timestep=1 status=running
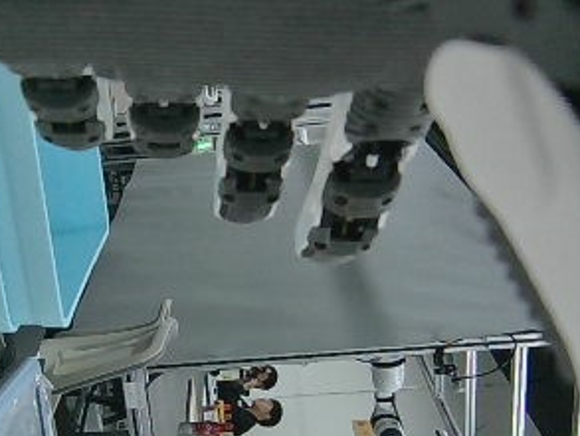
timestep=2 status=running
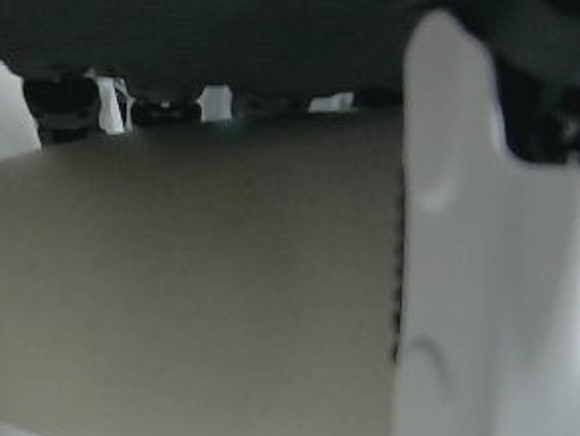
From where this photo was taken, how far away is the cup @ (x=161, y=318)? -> 14.1 cm
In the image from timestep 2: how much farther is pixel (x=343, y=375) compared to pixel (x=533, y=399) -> 5.3 cm
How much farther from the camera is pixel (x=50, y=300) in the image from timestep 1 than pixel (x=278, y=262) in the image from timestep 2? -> 37.6 cm
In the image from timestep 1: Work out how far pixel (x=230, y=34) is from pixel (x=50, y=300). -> 44.9 cm
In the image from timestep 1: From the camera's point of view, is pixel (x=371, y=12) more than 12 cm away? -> no
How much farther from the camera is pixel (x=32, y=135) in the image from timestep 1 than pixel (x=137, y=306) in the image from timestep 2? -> 34.4 cm
